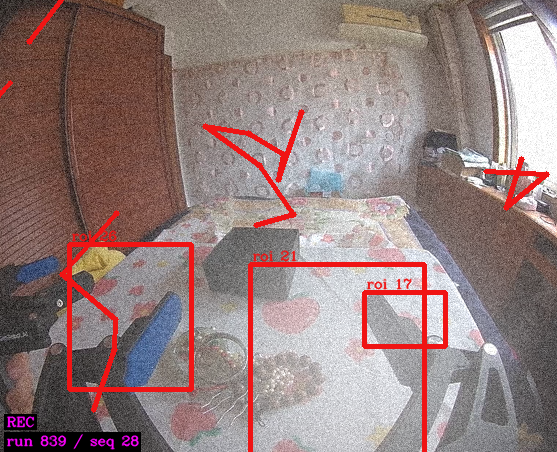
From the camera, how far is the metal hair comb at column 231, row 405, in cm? 15.6 centimeters
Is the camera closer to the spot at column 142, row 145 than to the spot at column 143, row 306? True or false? false
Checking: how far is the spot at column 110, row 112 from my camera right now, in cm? 76.6 centimeters
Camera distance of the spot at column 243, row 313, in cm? 29.8 centimeters
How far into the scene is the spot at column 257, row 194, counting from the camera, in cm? 231.9 centimeters
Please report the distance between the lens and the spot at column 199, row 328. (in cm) 24.1 centimeters
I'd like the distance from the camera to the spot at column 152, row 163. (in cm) 116.8 centimeters
